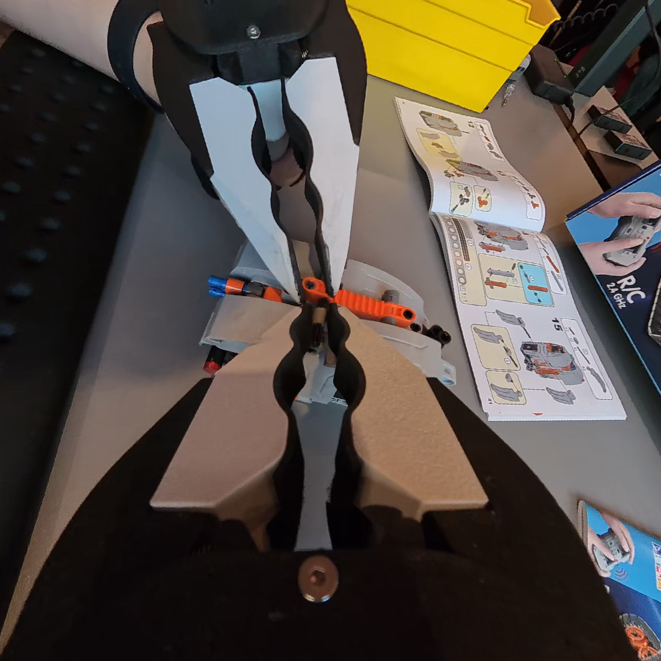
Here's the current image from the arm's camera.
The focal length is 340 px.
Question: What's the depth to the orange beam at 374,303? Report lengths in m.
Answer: 0.161 m

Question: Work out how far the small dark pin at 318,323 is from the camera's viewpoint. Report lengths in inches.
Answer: 5.7 in

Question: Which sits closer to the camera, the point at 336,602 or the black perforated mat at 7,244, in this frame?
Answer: The point at 336,602

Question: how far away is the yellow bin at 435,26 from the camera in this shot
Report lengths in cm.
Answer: 36.2 cm

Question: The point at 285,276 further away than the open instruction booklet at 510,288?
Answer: No

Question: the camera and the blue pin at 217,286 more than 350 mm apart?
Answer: No

